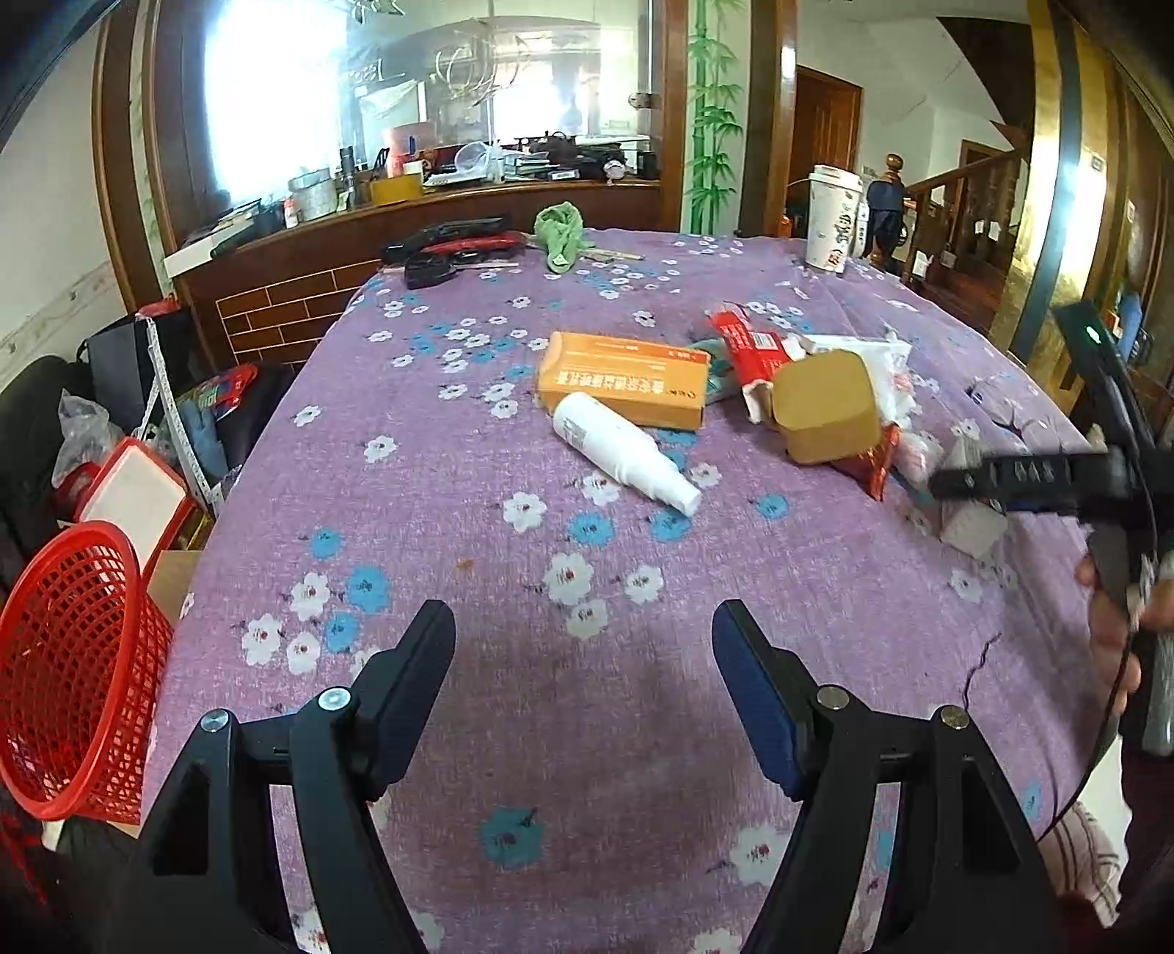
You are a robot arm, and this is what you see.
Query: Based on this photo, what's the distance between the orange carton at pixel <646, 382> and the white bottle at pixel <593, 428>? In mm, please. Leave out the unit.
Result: 51
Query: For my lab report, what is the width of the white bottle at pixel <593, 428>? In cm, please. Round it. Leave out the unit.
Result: 3
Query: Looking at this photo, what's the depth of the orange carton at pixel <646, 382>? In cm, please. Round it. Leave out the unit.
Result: 27
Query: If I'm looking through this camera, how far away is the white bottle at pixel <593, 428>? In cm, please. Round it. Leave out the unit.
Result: 24
